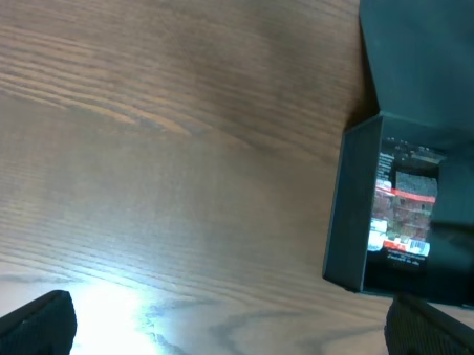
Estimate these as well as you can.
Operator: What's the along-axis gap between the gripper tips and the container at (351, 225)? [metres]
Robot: 0.242 metres.
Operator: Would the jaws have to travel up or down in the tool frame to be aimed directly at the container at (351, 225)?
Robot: Down.
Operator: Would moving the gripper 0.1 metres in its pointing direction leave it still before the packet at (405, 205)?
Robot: Yes.
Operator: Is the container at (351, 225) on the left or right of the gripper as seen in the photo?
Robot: Right.
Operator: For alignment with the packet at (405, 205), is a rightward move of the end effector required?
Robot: Yes.
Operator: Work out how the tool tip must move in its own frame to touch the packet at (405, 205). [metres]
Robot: Right: 0.214 metres, down: 0.127 metres, forward: 0.289 metres.
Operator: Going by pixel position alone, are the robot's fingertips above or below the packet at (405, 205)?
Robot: Below.
